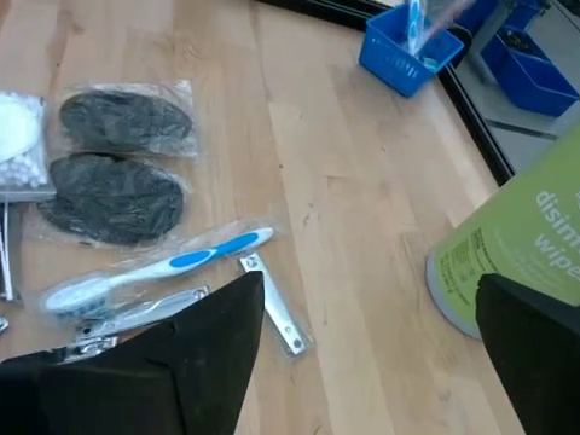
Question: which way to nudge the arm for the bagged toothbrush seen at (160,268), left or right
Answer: Left, judging by the image.

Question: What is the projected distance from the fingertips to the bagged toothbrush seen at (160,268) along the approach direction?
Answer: 13.5 cm more.

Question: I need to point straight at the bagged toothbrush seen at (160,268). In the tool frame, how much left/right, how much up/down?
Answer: Move 12.3 cm left and 6.6 cm down.

